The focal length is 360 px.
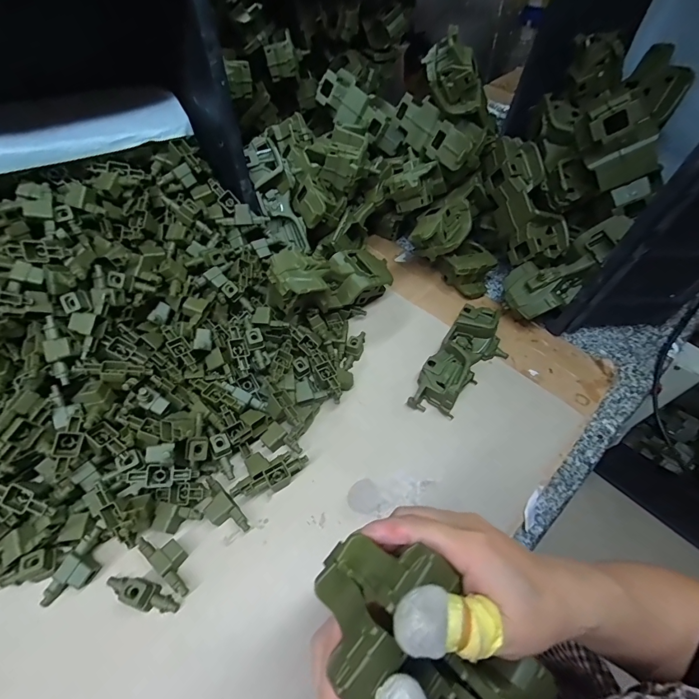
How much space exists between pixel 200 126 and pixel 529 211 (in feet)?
1.48

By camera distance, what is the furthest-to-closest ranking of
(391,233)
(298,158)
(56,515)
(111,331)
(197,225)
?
(391,233) > (298,158) > (197,225) > (111,331) > (56,515)

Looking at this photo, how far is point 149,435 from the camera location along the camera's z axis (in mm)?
360

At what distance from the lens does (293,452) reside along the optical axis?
15.44 inches

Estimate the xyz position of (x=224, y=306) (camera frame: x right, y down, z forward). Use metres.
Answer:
(-0.159, -0.055, 0.458)

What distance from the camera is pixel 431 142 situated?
0.53 meters

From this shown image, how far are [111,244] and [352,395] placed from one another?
12.80 inches

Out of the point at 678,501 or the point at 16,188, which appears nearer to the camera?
the point at 16,188

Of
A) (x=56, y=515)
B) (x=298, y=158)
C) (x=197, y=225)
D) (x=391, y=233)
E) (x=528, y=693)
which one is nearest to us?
(x=528, y=693)

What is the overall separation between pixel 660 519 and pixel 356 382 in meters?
1.18

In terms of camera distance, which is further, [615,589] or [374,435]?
[374,435]

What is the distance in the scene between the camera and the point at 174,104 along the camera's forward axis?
450 mm

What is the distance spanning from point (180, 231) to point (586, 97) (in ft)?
1.92

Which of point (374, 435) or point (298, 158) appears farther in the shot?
point (298, 158)

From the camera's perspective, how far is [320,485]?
38.1 cm

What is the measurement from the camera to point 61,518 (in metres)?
0.34

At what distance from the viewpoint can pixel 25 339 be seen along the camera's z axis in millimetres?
359

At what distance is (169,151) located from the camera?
0.45 m

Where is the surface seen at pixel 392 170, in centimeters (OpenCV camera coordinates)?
(7.1, -29.2, 59.2)

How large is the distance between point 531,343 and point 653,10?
1.597 feet

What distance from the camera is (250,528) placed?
0.35m

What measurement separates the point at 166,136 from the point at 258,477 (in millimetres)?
417

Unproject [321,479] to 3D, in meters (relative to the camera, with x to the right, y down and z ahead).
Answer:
(-0.030, 0.138, 0.385)
